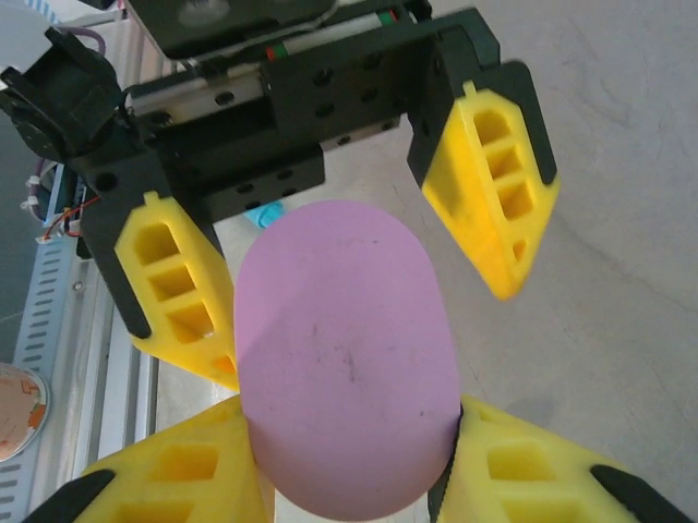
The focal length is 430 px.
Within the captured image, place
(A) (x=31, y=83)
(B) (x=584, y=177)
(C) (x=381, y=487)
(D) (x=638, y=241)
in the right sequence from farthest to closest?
(B) (x=584, y=177)
(D) (x=638, y=241)
(A) (x=31, y=83)
(C) (x=381, y=487)

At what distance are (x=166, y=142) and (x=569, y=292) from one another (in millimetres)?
325

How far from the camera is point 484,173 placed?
12.4 cm

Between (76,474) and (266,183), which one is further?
(76,474)

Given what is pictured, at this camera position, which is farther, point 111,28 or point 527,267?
point 111,28

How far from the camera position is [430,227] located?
0.389 metres

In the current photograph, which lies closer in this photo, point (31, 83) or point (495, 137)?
point (495, 137)

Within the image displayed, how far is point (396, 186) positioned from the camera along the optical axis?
16.29 inches

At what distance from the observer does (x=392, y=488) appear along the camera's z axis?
7.4cm

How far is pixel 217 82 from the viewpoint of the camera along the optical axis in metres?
0.124

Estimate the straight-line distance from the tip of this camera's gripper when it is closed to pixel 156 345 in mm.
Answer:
58

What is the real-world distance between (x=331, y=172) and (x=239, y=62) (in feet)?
1.020

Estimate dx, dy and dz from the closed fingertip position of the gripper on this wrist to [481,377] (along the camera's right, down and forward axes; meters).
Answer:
(0.103, 0.052, 0.231)

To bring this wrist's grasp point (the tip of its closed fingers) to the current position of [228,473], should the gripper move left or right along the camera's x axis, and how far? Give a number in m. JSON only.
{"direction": "left", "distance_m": 0.019}

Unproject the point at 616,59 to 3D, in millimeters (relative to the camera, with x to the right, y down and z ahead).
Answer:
(293, -219, 456)

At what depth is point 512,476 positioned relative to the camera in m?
0.066

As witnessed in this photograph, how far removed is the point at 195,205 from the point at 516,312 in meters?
0.284

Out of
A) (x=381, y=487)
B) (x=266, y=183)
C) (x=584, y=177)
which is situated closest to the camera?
(x=381, y=487)

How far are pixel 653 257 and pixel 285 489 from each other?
0.394 meters

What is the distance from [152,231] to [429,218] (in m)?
0.308

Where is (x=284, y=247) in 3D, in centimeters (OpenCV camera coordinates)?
(-1.2, -0.3, 8.3)

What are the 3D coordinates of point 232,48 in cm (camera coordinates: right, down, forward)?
(-3.0, -5.8, 11.6)

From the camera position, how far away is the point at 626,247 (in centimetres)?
35.8

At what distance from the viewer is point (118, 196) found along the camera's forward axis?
4.54 inches

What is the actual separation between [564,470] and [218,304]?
0.089m

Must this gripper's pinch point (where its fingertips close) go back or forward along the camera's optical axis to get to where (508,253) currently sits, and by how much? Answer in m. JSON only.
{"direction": "forward", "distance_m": 0.033}

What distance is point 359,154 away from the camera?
1.437ft
